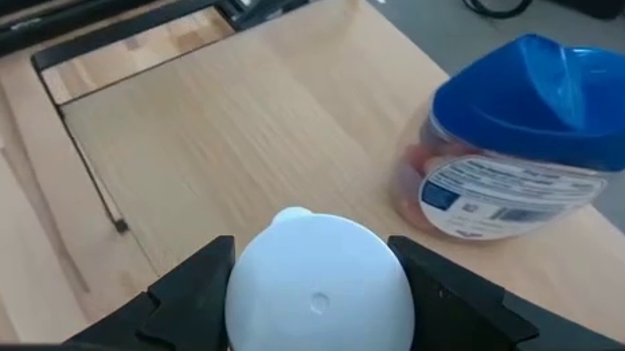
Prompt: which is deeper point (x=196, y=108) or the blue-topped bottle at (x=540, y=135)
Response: point (x=196, y=108)

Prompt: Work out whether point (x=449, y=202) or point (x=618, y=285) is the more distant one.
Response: point (x=618, y=285)

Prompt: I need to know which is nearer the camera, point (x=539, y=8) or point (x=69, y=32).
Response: point (x=69, y=32)

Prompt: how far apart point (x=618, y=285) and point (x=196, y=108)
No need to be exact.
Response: 22 cm

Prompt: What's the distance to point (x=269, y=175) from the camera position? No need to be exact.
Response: 21 cm

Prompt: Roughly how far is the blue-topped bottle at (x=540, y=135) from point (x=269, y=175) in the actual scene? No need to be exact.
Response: 12 cm

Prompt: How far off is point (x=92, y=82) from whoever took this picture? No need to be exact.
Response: 40 cm

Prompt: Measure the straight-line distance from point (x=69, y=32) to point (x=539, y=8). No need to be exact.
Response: 201 cm

